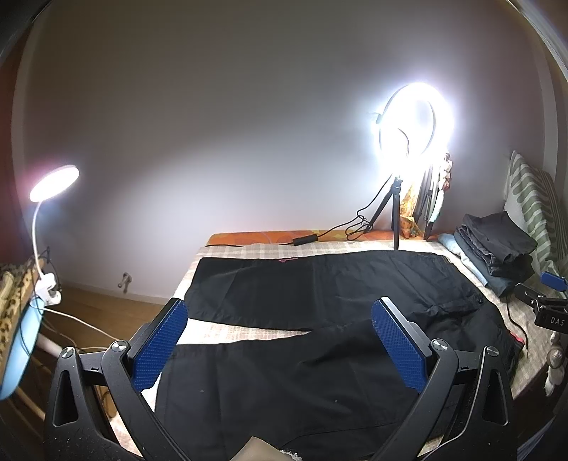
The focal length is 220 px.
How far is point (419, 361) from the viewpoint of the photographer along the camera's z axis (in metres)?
0.060

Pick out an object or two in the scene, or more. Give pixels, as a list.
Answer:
- desk lamp (53, 184)

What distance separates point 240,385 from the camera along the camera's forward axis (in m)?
0.238

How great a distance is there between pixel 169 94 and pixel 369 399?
0.814 metres

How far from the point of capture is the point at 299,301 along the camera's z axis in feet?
1.276

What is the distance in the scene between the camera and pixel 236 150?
0.557 meters

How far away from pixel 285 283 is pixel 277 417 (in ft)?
0.900

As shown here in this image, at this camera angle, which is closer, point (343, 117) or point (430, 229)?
point (343, 117)

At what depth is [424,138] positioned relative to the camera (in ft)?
1.514

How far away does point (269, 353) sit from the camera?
288 millimetres

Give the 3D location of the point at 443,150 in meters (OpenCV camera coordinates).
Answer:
(0.478, -0.250, 0.468)

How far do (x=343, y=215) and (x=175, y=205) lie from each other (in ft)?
1.712

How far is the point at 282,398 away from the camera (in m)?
0.222

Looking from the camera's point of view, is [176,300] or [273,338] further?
[273,338]

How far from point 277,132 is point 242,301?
0.424 meters

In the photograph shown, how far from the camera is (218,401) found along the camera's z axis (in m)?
0.212

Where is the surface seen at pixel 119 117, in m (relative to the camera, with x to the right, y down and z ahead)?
(-0.535, -0.397, 0.499)

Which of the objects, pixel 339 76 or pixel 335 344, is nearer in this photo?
pixel 335 344
